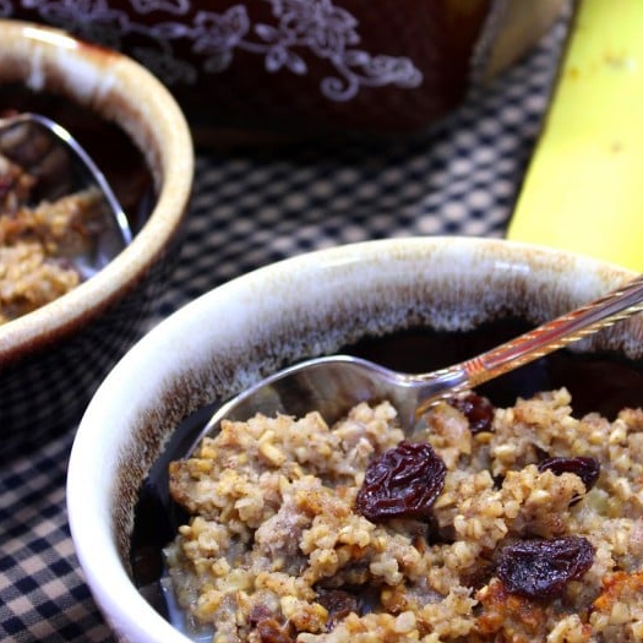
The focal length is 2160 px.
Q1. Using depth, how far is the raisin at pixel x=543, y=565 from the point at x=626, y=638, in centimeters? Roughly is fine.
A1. 2 cm

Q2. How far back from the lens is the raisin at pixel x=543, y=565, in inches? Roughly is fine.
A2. 17 in

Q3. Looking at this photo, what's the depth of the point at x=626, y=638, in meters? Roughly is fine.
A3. 0.43 m

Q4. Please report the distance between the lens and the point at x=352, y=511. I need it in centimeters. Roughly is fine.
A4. 45 cm

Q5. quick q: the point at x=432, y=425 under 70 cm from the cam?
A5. Yes

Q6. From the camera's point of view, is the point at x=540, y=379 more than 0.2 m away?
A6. Yes

